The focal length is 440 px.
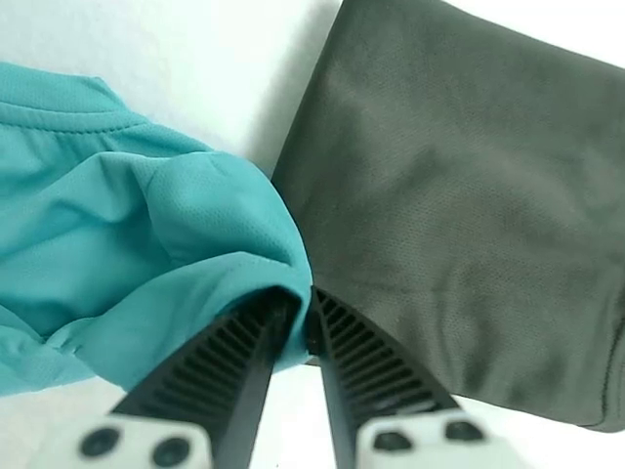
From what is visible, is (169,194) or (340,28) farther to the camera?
(340,28)

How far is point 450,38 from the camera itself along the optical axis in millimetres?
176

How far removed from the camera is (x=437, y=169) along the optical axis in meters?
0.17

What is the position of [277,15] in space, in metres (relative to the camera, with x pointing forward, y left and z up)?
(0.193, 0.020, 0.096)

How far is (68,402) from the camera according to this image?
19.5cm

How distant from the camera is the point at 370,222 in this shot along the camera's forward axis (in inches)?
6.52

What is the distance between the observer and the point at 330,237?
0.533 ft

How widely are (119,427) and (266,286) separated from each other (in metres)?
0.06

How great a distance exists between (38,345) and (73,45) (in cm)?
12.0

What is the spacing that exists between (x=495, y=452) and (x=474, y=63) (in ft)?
0.50

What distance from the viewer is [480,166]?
0.18m

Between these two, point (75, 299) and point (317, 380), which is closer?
point (75, 299)

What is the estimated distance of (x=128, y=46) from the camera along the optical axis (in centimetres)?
18.5

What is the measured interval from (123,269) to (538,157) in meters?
0.17

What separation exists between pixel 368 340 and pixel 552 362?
12.1cm

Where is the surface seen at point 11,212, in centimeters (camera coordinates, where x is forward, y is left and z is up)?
(16.0, 11.3, 0.8)

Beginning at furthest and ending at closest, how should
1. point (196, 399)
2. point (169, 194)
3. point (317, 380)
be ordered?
point (317, 380) → point (169, 194) → point (196, 399)

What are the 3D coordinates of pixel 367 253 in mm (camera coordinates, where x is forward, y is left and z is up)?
(166, -17, -7)

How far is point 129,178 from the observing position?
161 millimetres

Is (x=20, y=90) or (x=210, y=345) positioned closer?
(x=210, y=345)

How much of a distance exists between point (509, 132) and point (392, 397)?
137 mm

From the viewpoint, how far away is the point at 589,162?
0.19 metres

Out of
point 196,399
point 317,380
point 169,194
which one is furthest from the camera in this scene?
point 317,380
